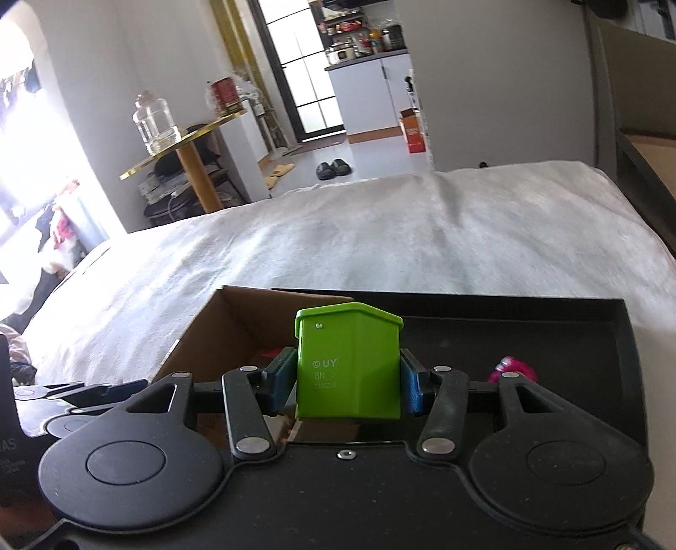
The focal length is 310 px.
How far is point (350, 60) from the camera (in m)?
2.103
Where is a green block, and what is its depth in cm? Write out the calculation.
Location: (349, 364)
Edge pixels: (347, 418), (349, 302)
Span in pixels = √((349 - 347)² + (418 - 302)²) = 116 px
Physical span ≈ 4.3 cm
Distance = focal length · physical span / span in pixels = 310 · 4.3 / 116 = 11.5 cm
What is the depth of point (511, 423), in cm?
6.0
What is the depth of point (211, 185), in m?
1.105
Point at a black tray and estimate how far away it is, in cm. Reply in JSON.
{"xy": [549, 339], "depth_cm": 25.3}
